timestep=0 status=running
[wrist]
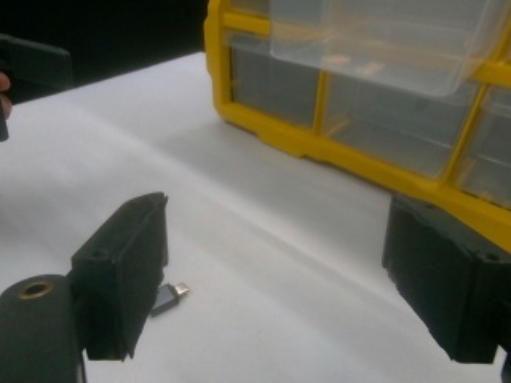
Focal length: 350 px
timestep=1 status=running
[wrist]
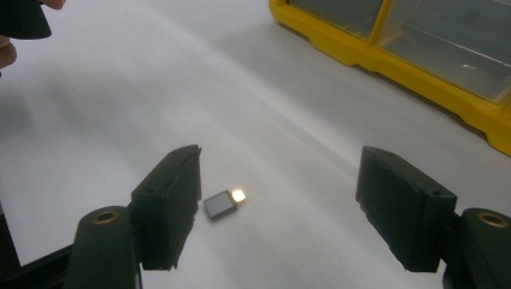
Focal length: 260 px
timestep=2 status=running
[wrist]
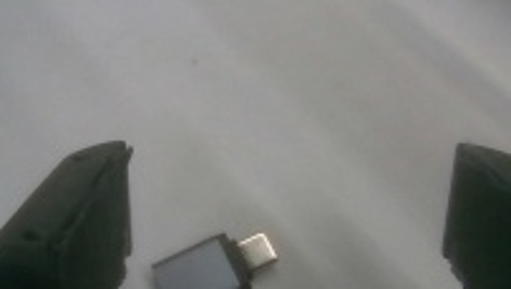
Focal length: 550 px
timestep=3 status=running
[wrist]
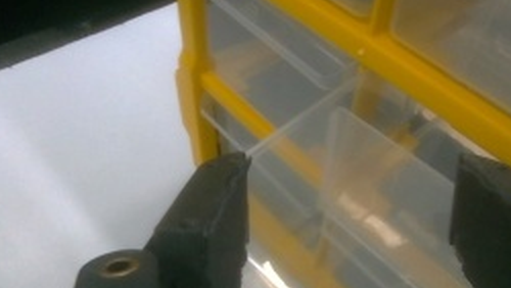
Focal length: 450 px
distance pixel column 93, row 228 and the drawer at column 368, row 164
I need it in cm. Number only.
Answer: 25.8
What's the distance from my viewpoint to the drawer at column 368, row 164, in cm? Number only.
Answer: 17.3
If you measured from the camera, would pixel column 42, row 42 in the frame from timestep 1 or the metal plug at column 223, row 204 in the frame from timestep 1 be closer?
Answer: metal plug at column 223, row 204 in the frame from timestep 1
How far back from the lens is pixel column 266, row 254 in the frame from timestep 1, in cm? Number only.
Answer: 15.6
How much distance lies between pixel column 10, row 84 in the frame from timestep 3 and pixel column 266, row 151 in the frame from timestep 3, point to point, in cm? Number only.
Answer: 39.6
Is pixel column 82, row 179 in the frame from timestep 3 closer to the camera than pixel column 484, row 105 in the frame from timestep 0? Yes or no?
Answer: no
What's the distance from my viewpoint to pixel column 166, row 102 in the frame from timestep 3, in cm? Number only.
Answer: 45.1
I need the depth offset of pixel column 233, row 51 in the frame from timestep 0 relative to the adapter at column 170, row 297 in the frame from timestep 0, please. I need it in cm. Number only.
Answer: 15.9
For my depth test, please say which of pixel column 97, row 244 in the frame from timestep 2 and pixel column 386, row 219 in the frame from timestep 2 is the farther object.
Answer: pixel column 386, row 219 in the frame from timestep 2
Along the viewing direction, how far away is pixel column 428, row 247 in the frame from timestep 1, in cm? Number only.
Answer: 6.3
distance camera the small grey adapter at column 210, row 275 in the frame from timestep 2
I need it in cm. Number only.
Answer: 11.9
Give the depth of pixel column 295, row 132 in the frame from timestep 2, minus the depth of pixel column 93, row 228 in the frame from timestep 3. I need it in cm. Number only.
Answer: -21.7
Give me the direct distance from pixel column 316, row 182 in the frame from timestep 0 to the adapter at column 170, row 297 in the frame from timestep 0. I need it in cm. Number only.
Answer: 17.0
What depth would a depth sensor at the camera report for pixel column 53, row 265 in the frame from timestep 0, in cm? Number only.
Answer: 23.4
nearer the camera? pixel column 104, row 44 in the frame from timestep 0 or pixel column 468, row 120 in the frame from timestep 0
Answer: pixel column 468, row 120 in the frame from timestep 0
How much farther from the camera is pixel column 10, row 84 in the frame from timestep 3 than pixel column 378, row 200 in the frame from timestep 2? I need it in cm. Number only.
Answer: 33.1
